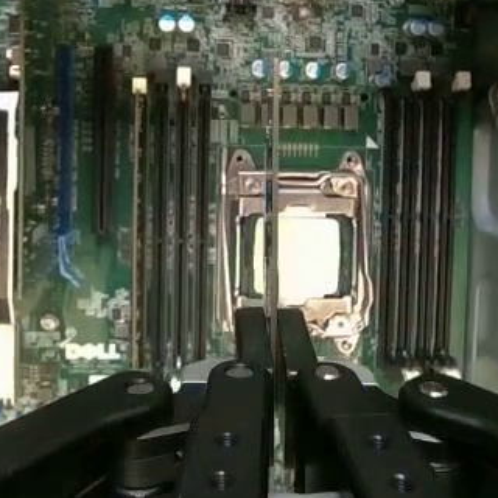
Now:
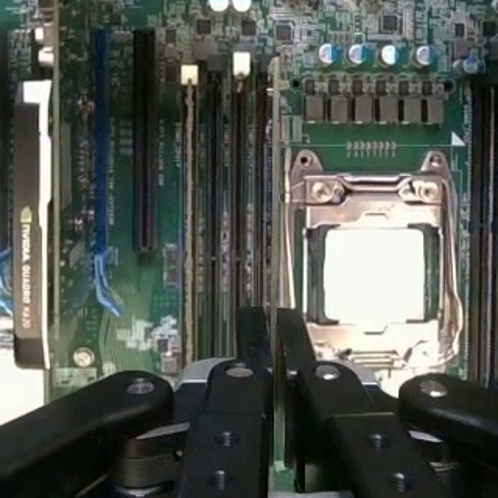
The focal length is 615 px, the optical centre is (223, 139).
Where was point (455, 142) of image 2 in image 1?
[369, 145]
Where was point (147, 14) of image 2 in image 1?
[106, 32]
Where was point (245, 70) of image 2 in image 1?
[186, 82]
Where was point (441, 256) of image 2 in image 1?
[354, 241]
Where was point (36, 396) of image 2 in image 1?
[8, 356]
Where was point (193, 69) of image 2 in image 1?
[142, 81]
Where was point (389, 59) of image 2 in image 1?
[312, 74]
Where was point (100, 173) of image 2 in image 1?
[65, 167]
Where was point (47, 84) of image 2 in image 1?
[15, 95]
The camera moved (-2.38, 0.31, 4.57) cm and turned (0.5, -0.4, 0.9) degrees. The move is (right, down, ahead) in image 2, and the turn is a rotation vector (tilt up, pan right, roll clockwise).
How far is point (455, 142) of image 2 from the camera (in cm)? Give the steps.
Same point in image 1: (369, 145)
Lens distortion: small
Corrected for the turn = (369, 145) rotated by (-0.5, 0.4, -0.9) degrees = (374, 148)
Disparity in x = 374 − 455 = -81 px
Pixels from centre = 374 − 223 = 151 px
Depth = (focal length × move right − pixels from centre × move ahead) ÷ disparity = (615 × (-2.38) − 151 × 4.57) ÷ (-81) = (-1463.7 − 690.07) ÷ (-81) = -2153.77 ÷ (-81) = 26.6 cm
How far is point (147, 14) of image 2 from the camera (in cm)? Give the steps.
Same point in image 1: (106, 32)
Lens distortion: small
Corrected for the turn = (106, 32) rotated by (-0.5, 0.4, -0.9) degrees = (109, 39)
Disparity in x = 109 − 147 = -38 px
Pixels from centre = 109 − 223 = -114 px
Depth = (focal length × move right − pixels from centre × move ahead) ÷ disparity = (615 × (-2.38) − (-114) × 4.57) ÷ (-38) = (-1463.7 − (-520.98)) ÷ (-38) = -942.72 ÷ (-38) = 24.8 cm
